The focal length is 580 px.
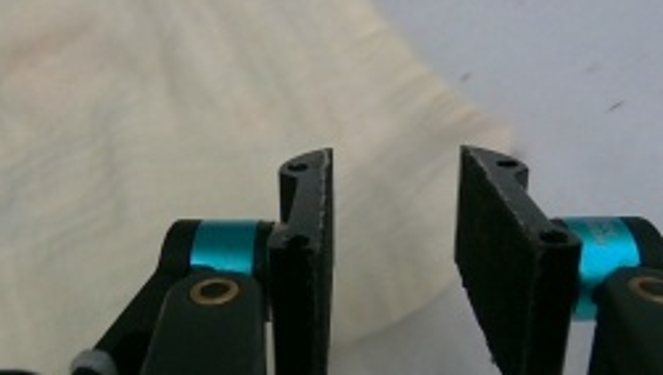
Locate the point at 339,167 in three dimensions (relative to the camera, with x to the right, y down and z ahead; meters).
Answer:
(0.002, -0.006, 0.171)

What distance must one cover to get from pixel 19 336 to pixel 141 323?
0.114m

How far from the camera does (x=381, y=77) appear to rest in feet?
0.603

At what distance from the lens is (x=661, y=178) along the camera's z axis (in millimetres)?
152

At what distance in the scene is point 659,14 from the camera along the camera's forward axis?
177 millimetres

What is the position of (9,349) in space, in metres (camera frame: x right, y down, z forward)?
(-0.090, 0.045, 0.162)

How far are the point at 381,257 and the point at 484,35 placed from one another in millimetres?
83

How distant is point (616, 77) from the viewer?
169 millimetres

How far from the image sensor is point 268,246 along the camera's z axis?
75mm

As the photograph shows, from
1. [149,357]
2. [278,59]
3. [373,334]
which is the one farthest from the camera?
[278,59]

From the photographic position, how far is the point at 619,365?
0.064 m

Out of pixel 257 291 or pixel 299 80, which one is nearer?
pixel 257 291

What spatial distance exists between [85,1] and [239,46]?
0.245 ft

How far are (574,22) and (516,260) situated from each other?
0.131 m

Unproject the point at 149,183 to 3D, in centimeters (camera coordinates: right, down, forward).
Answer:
(-5.7, -0.1, 18.0)

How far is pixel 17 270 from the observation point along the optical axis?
6.83 inches

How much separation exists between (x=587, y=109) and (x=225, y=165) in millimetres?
109

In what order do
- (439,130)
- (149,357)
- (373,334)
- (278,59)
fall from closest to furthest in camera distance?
(149,357) < (373,334) < (439,130) < (278,59)

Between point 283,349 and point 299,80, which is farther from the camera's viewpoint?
point 299,80

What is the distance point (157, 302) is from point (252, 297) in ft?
0.051

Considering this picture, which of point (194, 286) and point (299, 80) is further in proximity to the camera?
point (299, 80)

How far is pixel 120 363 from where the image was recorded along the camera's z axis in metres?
0.069

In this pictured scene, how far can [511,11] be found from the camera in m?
0.188
